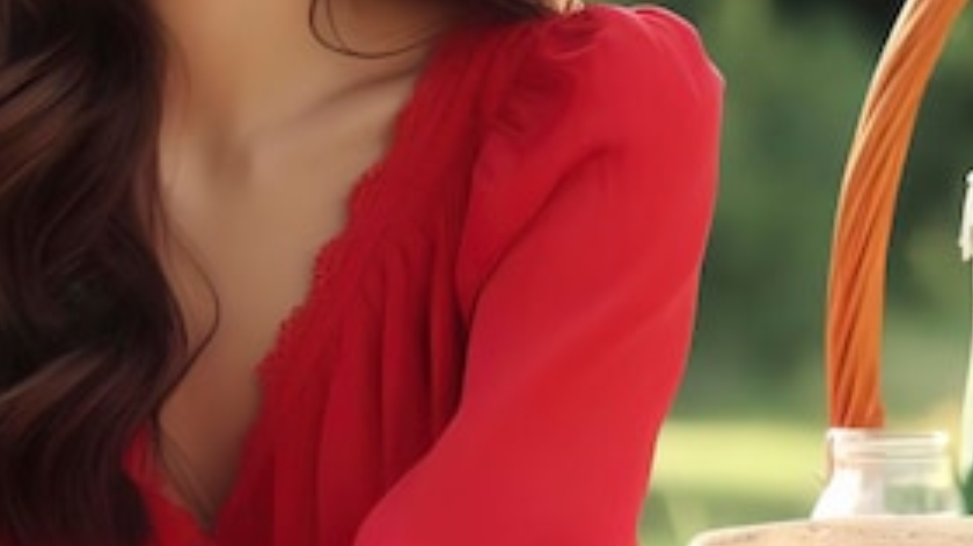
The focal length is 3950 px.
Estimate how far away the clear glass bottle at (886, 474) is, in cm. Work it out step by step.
Edges: (814, 504), (960, 504)
True size: about 13.0 cm
Size in the image = 960 - 814 = 146 px
Distance from the camera = focal length * true size / size in the image = 3950 * 13.0 / 146 = 351.7 cm
